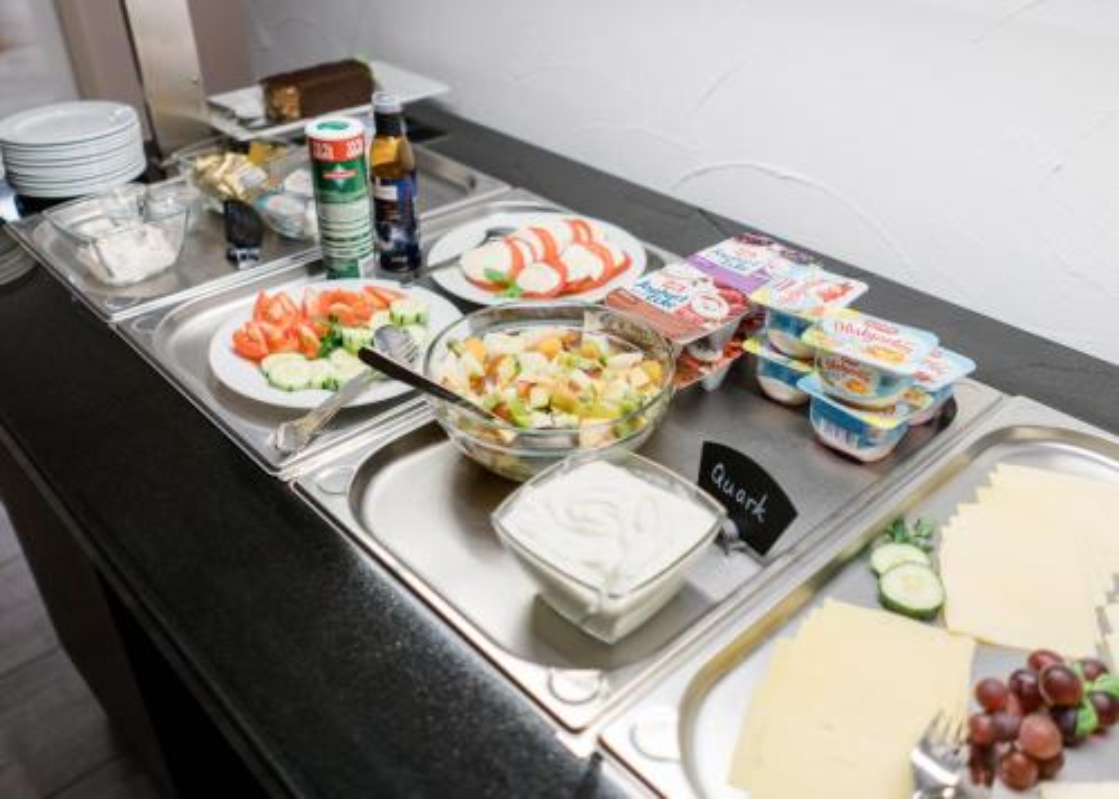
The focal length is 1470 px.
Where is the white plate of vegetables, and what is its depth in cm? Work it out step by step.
Location: (318, 339)
Edges: (211, 368), (453, 305)
Size in the image = √((453 − 211)² + (368 − 305)²) = 250 px
True size ≈ 22.0 cm
Depth = focal length × true size ÷ size in the image = 1470 × 22.0 ÷ 250 = 129.4 cm
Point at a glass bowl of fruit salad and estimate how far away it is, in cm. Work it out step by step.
Location: (549, 383)
Edges: (428, 399), (672, 374)
Size in the image = √((672 − 428)² + (399 − 374)²) = 245 px
True size ≈ 19.6 cm
Depth = focal length × true size ÷ size in the image = 1470 × 19.6 ÷ 245 = 117.6 cm
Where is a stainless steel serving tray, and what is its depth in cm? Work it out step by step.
Location: (497, 596)
Edges: (377, 556), (994, 401)
Size in the image = √((994 − 377)² + (556 − 401)²) = 636 px
True size ≈ 48.1 cm
Depth = focal length × true size ÷ size in the image = 1470 × 48.1 ÷ 636 = 111.2 cm
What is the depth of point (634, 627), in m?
1.013
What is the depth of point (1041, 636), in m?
1.017
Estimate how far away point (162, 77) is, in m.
1.705
